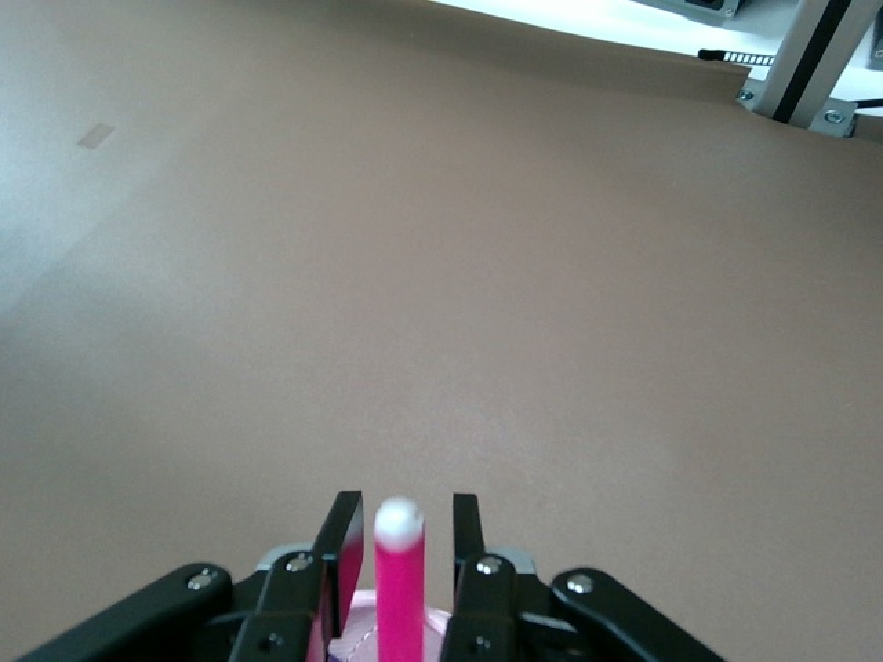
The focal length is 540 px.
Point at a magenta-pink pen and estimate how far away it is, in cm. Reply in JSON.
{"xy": [400, 538], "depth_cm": 13.3}
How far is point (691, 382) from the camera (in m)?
0.301
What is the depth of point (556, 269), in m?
0.351
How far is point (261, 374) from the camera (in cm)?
34.4
